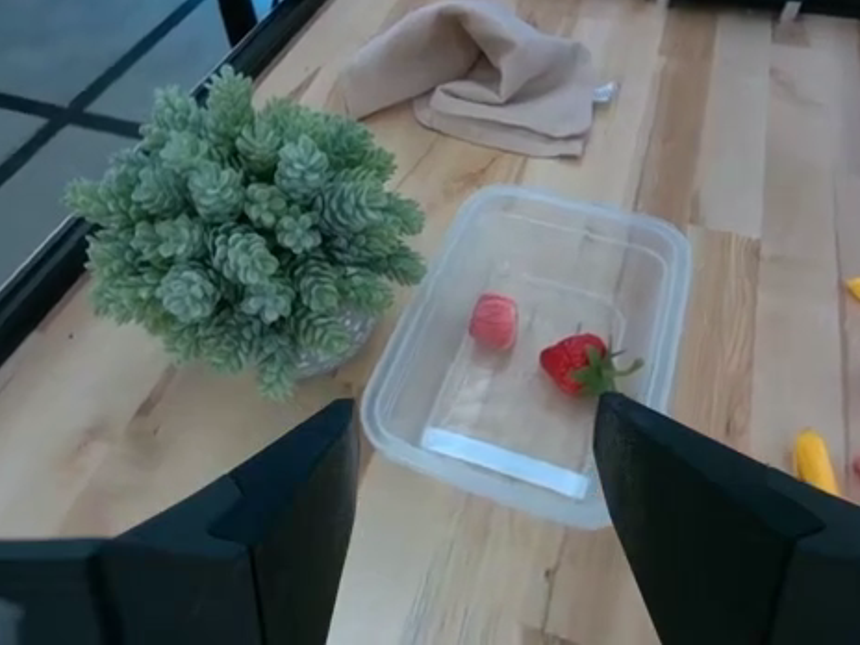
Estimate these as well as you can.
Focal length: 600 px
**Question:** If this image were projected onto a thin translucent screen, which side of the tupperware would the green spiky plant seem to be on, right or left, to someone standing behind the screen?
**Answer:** right

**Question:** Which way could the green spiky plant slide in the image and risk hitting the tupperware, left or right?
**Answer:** right

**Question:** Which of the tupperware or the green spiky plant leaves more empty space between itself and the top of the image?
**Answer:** the tupperware

